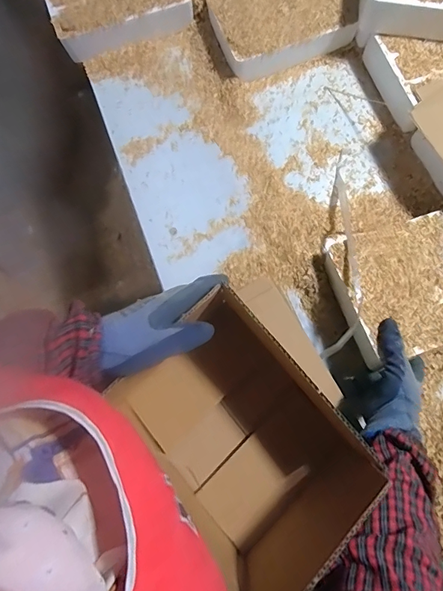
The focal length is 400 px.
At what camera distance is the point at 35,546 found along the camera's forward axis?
0.656 ft

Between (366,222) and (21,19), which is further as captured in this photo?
(21,19)

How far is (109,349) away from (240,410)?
256 millimetres

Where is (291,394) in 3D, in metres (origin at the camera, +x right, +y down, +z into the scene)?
(0.096, 0.127, 0.568)

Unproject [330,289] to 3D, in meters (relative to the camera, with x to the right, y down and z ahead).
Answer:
(0.172, -0.014, 0.632)

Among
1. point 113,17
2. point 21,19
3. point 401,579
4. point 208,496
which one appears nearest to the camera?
point 401,579

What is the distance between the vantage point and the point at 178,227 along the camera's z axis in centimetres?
67.5

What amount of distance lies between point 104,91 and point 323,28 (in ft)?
1.344

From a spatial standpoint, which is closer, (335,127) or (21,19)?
(335,127)

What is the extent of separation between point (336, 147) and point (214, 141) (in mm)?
219

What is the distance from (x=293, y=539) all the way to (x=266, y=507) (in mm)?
46

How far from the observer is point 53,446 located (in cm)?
29.0

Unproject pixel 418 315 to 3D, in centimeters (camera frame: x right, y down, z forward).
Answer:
(27.2, 2.5, 55.0)

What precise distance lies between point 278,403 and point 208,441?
10.5 centimetres

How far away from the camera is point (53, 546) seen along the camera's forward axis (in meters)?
0.202

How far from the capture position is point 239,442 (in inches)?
22.68

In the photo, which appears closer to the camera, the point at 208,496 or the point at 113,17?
the point at 208,496

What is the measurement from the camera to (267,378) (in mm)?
583

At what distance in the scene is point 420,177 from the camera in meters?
0.653

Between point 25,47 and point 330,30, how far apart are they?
44.68 inches

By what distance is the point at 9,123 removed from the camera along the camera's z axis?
137.4 centimetres

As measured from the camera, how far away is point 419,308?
0.552 meters

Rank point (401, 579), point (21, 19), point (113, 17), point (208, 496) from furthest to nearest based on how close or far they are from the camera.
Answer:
point (21, 19)
point (113, 17)
point (208, 496)
point (401, 579)
